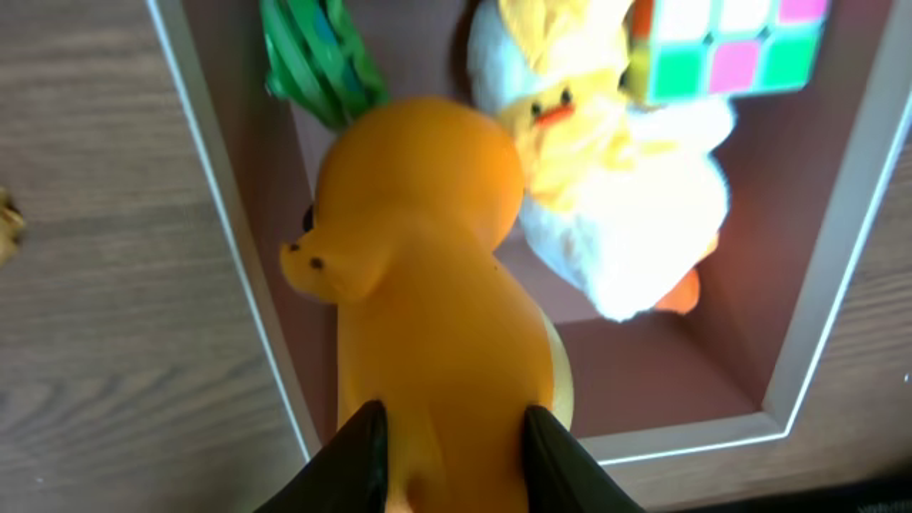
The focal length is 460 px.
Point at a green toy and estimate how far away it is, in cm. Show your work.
Pixel: (321, 64)
Edges: (266, 83), (359, 35)
Size in the image = sqrt((359 - 266)^2 + (83 - 35)^2) = 105 px
Physical size: about 3.5 cm
Distance from the camera = focal length * physical size / size in the image = 460 * 3.5 / 105 = 15.3 cm
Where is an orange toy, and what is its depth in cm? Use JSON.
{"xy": [428, 285], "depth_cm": 9.4}
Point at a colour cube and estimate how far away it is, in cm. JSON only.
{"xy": [727, 43], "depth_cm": 14.6}
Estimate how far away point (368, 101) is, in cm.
15.6
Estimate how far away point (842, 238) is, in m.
0.148
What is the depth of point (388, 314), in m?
0.093
